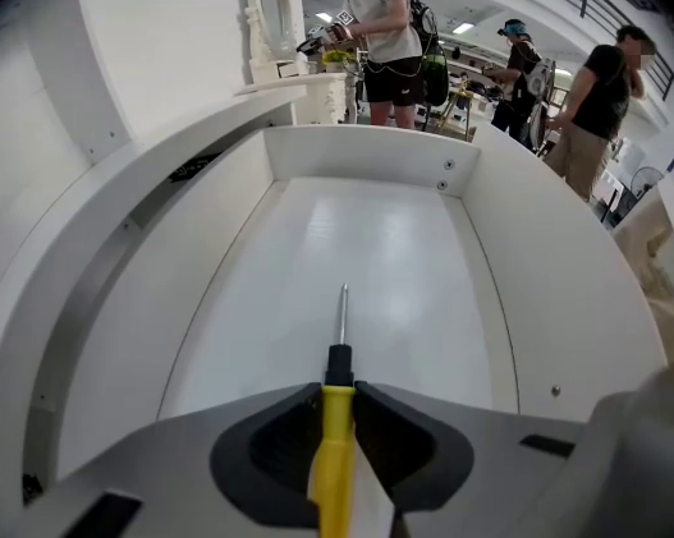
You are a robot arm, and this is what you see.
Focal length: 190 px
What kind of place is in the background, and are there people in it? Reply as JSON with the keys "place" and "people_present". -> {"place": "large indoor workspace", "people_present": true}
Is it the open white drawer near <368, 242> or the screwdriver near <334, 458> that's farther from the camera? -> open white drawer
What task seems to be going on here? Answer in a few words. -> Putting a tool in or taking it from a drawer
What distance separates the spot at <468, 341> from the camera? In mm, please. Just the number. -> 123
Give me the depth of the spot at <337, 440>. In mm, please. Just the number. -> 81
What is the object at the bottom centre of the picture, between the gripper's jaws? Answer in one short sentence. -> It is a screwdriver with a yellow and black handle.
